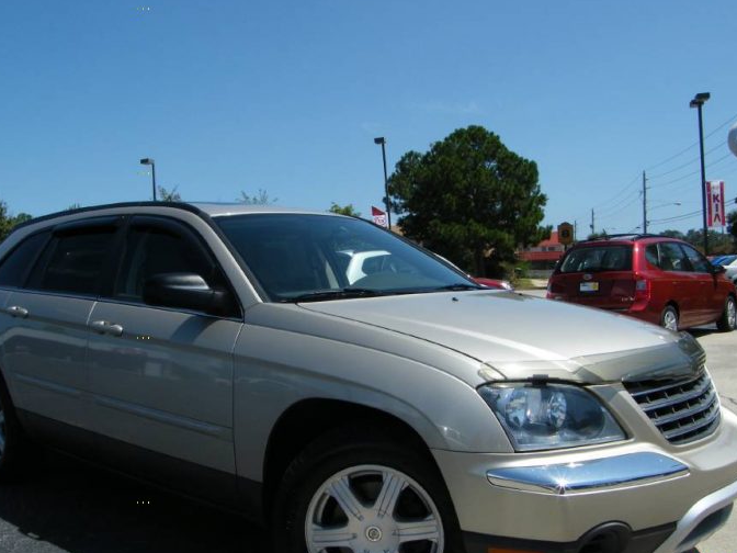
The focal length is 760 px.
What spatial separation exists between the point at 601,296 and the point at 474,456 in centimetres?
871

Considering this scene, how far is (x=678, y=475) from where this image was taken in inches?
103

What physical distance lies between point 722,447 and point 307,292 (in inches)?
71.5

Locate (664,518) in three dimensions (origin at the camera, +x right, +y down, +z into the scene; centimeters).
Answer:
(99, 81, 257)

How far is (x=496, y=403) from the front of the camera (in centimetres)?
252

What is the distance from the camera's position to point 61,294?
433 cm

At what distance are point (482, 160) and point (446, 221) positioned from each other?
4422mm

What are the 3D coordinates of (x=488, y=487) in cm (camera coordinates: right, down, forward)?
(39, 68, 245)

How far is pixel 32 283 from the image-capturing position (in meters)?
4.68

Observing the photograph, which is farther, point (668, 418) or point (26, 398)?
point (26, 398)

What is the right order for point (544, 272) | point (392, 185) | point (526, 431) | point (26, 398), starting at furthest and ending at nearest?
point (544, 272), point (392, 185), point (26, 398), point (526, 431)

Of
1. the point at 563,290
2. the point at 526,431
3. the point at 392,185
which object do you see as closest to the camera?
the point at 526,431

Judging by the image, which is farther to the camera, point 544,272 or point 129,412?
point 544,272

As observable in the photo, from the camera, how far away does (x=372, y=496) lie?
2.77 meters

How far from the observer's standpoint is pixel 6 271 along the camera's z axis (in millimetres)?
5009

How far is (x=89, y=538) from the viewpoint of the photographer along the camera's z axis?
3.82 m

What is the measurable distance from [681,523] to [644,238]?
9.11 m

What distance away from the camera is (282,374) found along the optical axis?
3.00 metres

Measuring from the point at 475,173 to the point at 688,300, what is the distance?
32.3m

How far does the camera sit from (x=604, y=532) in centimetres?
246

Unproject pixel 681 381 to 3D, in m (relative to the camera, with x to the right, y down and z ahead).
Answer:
(1.19, 0.40, 2.92)

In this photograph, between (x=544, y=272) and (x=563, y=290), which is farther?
(x=544, y=272)

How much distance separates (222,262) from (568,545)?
191cm
